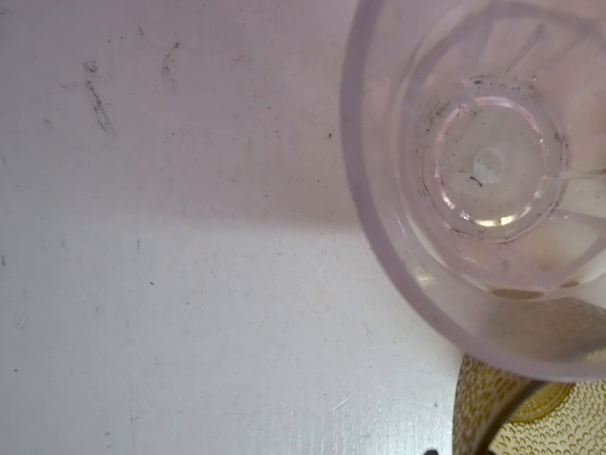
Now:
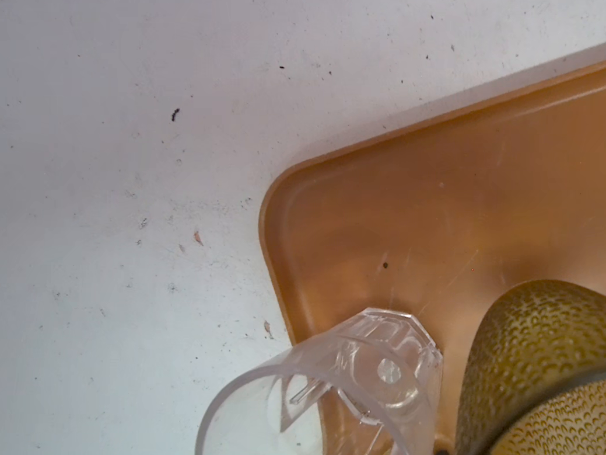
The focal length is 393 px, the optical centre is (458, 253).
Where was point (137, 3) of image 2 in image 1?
[154, 342]
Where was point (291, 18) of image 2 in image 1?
[370, 431]
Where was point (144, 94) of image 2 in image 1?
[120, 451]
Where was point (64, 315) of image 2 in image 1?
out of view
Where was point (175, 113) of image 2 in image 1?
out of view
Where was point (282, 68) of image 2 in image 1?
out of view
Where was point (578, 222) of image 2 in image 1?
out of view
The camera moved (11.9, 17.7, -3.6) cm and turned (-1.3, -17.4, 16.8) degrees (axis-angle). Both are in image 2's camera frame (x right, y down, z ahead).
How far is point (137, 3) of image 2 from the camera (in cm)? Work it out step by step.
In image 1: (154, 342)
Lens distortion: small, but non-square pixels can throw off triangulation
Depth by eye ≈ 20.9 cm
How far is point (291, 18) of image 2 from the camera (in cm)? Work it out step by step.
In image 1: (370, 431)
Lens distortion: small, but non-square pixels can throw off triangulation
Depth by eye ≈ 20.0 cm
